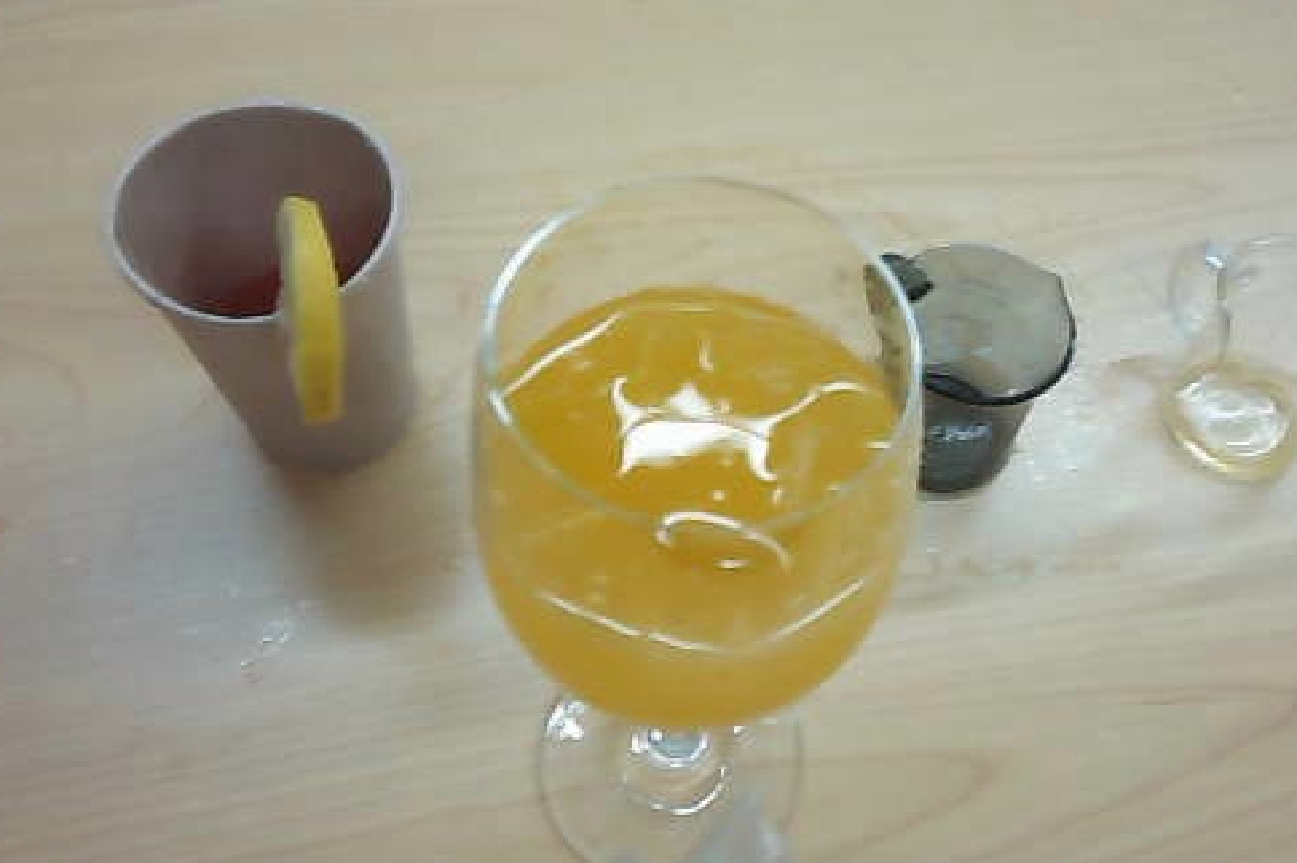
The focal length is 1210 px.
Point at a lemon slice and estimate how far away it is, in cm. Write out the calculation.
Position in the image: (306, 312)
Opposite edges: (302, 198), (326, 424)
Apparent size = sqrt((326 - 302)**2 + (424 - 198)**2) = 227 px
Physical size ~ 5.3 cm
Depth = focal length * physical size / apparent size = 1210 * 5.3 / 227 = 28.3 cm
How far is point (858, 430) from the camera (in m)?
0.202
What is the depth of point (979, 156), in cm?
47.6
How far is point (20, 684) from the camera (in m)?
0.339
